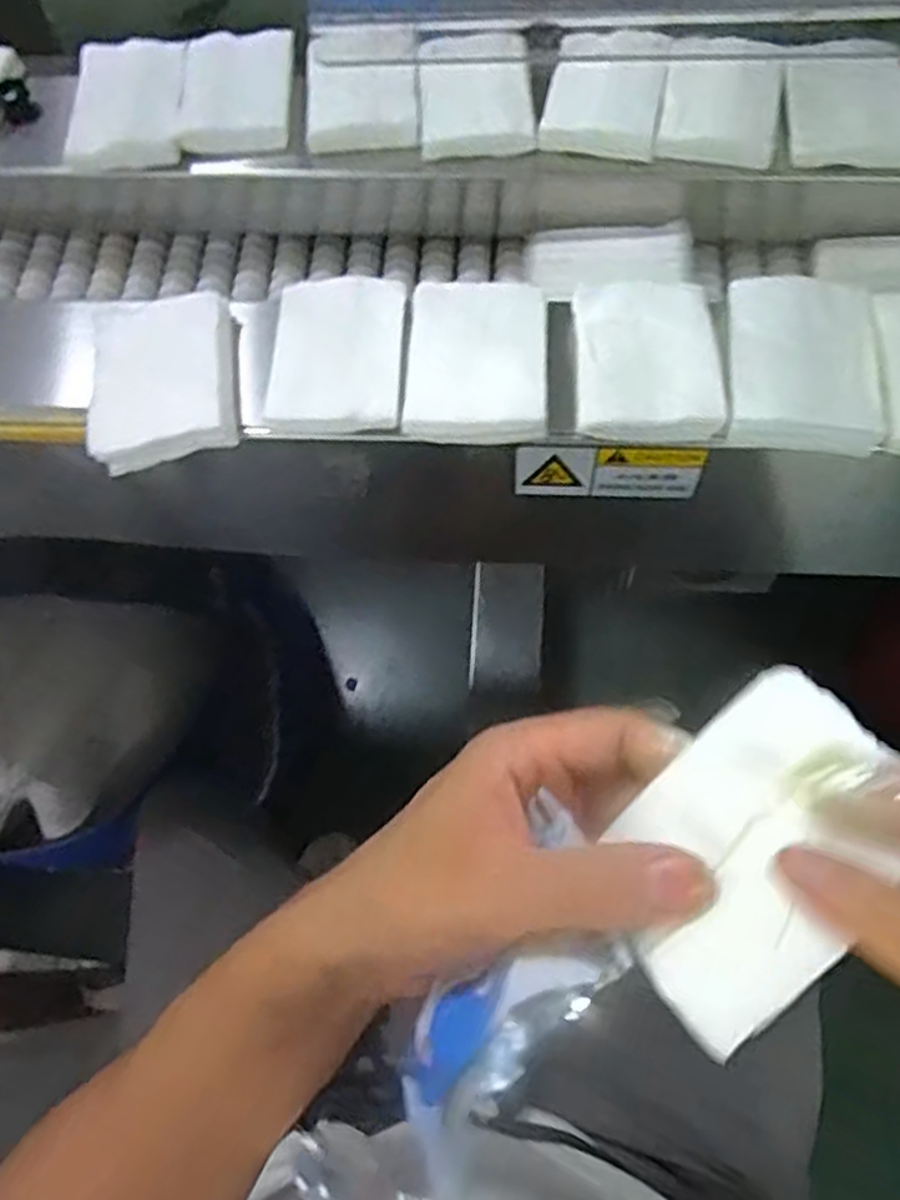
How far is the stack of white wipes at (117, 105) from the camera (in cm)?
55.8
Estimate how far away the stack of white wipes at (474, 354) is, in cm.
45.2
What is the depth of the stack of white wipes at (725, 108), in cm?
52.2
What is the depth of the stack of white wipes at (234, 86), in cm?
55.8
